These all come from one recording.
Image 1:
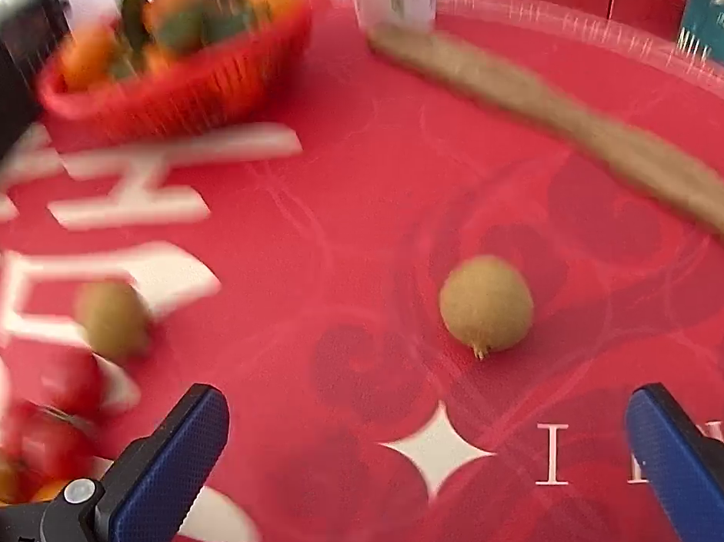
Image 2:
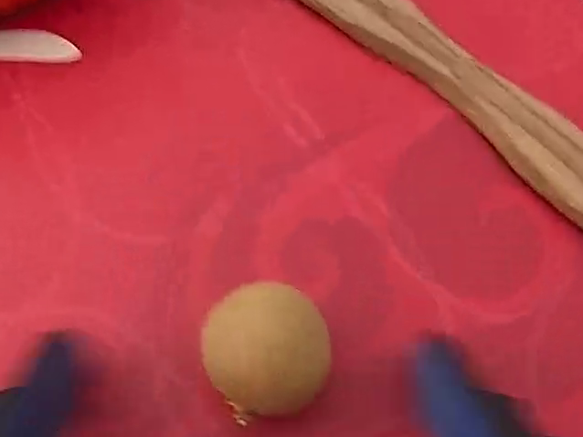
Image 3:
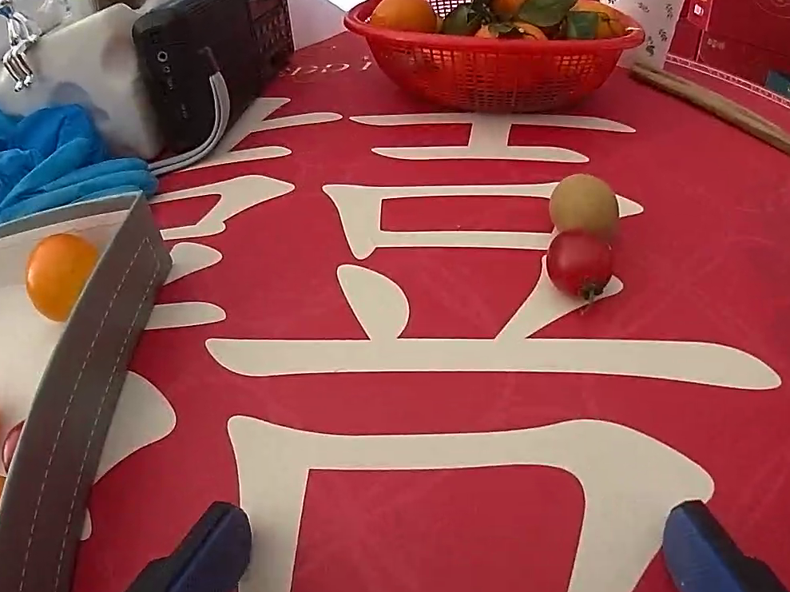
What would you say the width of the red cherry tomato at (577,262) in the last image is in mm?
21

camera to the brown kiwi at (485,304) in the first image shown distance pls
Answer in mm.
126

